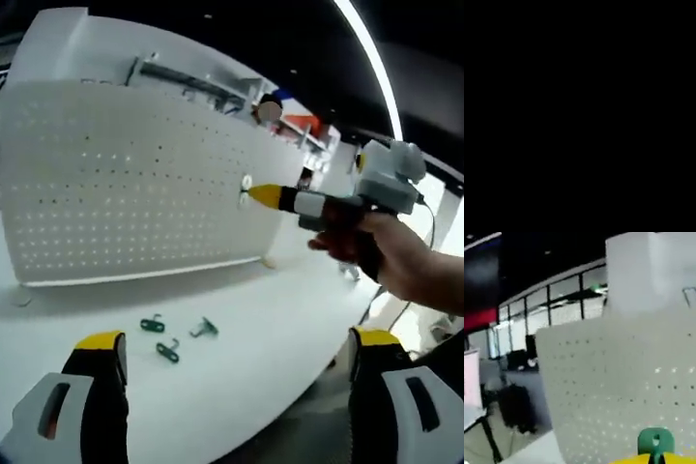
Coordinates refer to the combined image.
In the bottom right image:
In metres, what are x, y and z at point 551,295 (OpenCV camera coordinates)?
(-0.759, -1.242, 4.760)

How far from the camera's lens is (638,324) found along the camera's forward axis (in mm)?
289

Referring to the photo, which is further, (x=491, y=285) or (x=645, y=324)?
(x=491, y=285)

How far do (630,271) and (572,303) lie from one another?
1936 millimetres

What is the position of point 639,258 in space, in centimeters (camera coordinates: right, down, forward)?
(73.5, -126.3, 252.8)

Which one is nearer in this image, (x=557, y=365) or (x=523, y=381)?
(x=557, y=365)

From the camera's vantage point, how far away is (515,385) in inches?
108.25

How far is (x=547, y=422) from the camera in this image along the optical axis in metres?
2.491

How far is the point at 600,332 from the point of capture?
34.0 centimetres

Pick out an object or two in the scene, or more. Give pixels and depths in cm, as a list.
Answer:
- green hook (656, 442): 11.1 cm

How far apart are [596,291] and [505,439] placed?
3059mm

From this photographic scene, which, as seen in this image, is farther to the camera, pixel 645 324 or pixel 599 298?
pixel 599 298

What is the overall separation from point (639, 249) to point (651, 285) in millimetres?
587

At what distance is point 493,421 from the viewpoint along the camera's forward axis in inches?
117.59

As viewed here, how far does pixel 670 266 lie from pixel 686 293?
477mm

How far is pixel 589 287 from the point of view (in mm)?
4009

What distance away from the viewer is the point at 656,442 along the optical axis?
0.111 m

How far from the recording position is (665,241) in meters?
2.444
